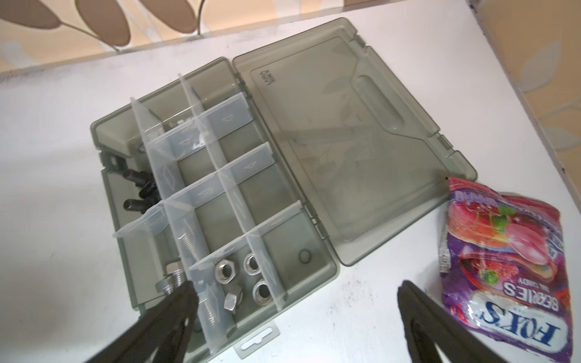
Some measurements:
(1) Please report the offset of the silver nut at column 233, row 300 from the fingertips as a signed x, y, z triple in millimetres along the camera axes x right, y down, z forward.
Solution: (-68, 73, 122)
